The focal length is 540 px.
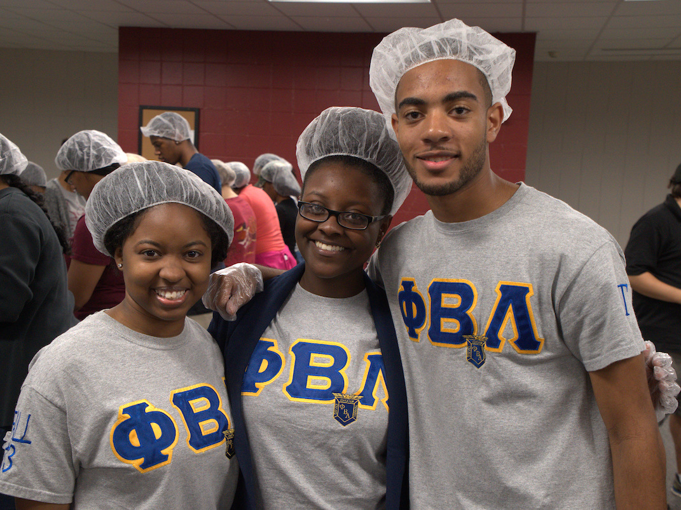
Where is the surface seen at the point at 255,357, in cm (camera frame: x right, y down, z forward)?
(-21, 26, 134)

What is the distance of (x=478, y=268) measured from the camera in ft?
3.93

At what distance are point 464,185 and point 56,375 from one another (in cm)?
94

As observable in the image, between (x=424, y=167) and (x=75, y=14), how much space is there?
6.41 meters

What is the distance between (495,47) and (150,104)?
6238 millimetres

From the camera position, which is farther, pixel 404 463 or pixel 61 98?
pixel 61 98

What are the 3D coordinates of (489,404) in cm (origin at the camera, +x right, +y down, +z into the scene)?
(32, 33, 119)

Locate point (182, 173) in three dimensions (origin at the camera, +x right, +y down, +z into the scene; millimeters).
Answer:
(-378, -195, 1285)

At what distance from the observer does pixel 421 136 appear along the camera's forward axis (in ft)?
3.93

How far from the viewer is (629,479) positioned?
110 cm

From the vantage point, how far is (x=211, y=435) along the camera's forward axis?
3.94 feet

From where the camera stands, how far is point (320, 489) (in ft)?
4.07

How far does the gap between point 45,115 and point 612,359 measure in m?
9.13

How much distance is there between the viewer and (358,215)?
1348 mm

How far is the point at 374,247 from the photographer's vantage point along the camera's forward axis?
141cm

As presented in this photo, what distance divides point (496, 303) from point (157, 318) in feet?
2.52

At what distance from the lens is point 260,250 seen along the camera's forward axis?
4324 mm

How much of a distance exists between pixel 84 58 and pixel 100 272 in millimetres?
7300

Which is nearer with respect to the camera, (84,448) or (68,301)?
(84,448)

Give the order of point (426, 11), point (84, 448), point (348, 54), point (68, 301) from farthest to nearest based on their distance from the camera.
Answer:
point (348, 54)
point (426, 11)
point (68, 301)
point (84, 448)

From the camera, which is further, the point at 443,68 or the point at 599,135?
the point at 599,135

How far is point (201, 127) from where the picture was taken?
6725 mm

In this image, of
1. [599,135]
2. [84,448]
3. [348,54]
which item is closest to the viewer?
[84,448]
